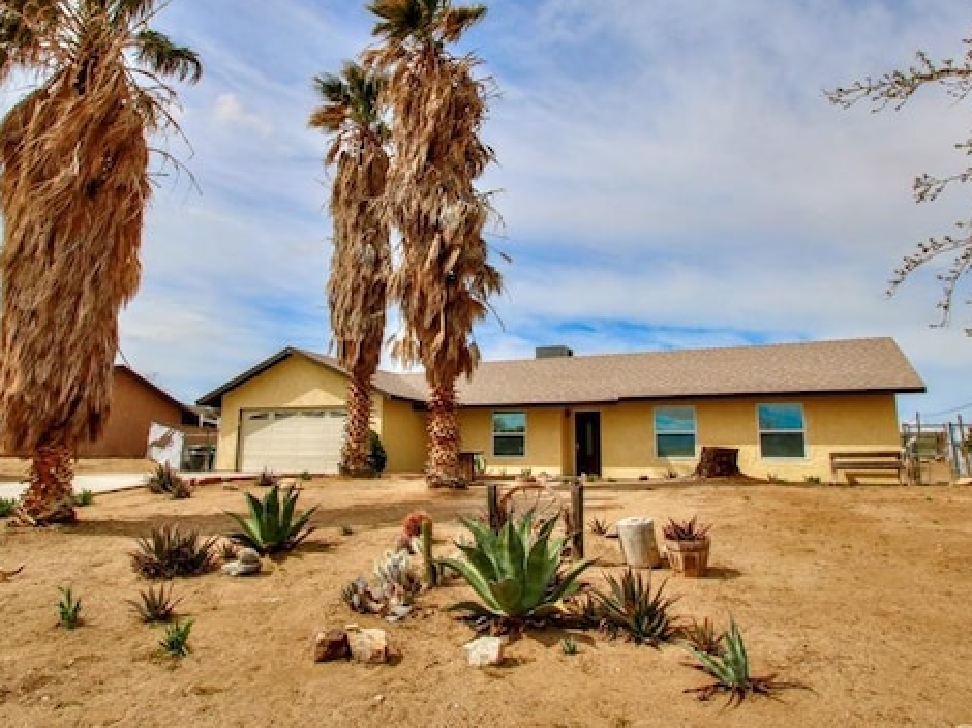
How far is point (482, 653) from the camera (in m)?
5.555
